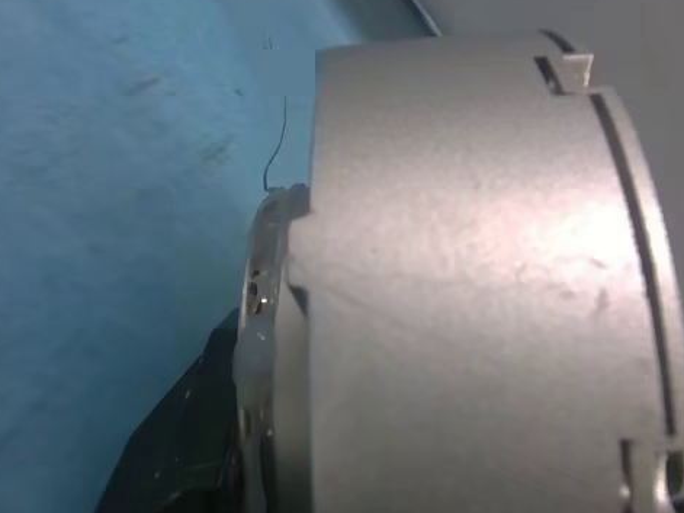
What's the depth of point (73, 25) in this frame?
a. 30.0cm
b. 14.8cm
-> b
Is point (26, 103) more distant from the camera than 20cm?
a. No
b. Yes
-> a
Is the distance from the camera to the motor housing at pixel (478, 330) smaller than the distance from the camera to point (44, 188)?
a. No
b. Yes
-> b
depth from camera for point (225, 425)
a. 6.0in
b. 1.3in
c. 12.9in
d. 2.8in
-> d
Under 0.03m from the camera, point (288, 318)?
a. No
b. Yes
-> a
